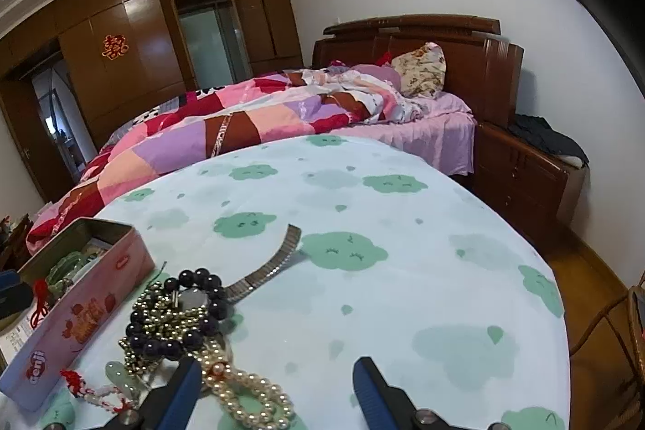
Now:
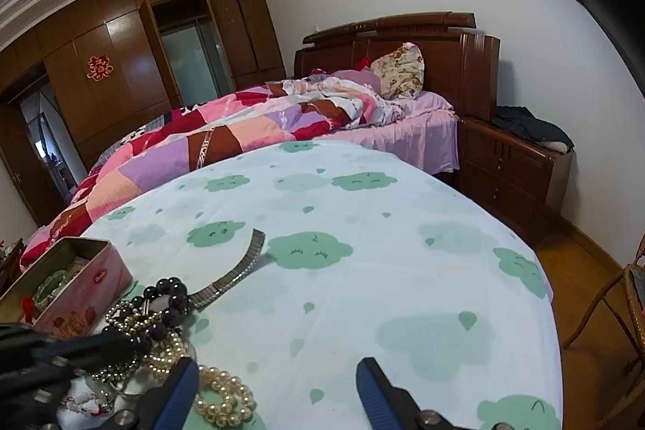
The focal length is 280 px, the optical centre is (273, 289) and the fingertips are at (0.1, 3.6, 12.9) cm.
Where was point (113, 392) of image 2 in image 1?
[139, 387]
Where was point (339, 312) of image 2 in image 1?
[377, 317]
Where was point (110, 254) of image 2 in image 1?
[133, 240]
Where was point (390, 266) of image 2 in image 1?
[424, 274]
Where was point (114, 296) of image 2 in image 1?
[135, 283]
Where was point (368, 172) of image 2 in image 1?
[398, 174]
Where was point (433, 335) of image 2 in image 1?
[464, 346]
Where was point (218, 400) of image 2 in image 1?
[256, 406]
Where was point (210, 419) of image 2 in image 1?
[247, 426]
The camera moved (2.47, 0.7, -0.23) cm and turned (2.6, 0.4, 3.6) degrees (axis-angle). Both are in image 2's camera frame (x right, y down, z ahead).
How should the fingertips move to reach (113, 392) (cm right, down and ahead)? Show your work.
In image 1: (139, 387)
Lens distortion: too large to triangulate
Estimated depth ~ 16.4 cm
Right of the camera ~ -11.2 cm
Down from the camera ~ 7.3 cm
Offset = (right, down, depth) - fingertips = (-11.2, 7.3, 16.4) - (0.1, 3.6, 12.9) = (-11.3, 3.7, 3.5) cm
Would the fingertips close on that exact spot? no
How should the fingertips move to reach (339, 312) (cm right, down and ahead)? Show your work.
In image 1: (377, 317)
Lens distortion: too large to triangulate
Estimated depth ~ 16.9 cm
Right of the camera = (x - centre x) * depth / focal length = (339 - 273) * 16.9 / 280 = 4.0 cm
Down from the camera = (y - centre y) * depth / focal length = (312 - 289) * 16.9 / 280 = 1.4 cm
Offset = (right, down, depth) - fingertips = (4.0, 1.4, 16.9) - (0.1, 3.6, 12.9) = (3.9, -2.2, 4.0) cm
Would the fingertips close on that exact spot? no
